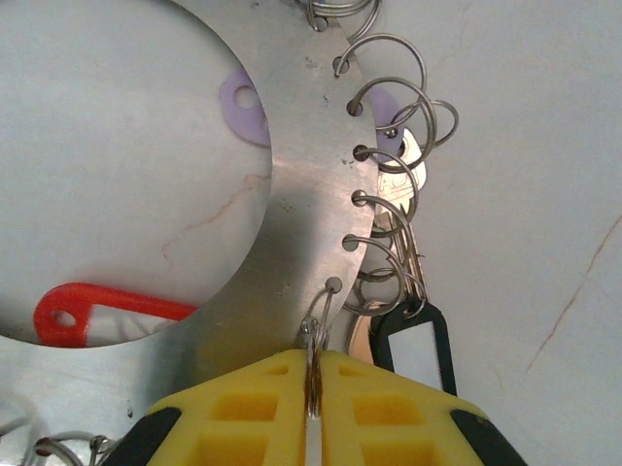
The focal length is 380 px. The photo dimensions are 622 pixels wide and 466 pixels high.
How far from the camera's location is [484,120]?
113mm

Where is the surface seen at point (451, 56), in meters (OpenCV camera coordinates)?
(0.041, -0.051, 0.110)

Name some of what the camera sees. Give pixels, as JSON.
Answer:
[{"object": "flat silvery metal keyring", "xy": [292, 223]}]

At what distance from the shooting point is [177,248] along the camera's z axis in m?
0.099

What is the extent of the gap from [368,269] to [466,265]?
0.031 meters

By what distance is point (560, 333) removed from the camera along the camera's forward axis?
121 millimetres

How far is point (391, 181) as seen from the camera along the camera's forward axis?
4.07 inches

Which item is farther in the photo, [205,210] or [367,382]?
[205,210]

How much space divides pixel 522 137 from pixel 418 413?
9.1 cm

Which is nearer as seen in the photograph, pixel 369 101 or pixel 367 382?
pixel 367 382

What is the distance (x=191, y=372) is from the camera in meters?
0.093

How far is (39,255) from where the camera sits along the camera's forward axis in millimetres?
93

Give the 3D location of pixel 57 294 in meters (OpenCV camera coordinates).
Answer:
(-0.062, 0.015, 0.093)

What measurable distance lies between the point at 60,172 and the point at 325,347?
0.079 metres

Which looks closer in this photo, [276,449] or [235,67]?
[276,449]

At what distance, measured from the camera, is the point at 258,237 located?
0.312 feet

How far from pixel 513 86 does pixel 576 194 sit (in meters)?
0.040

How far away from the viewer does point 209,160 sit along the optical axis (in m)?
0.099
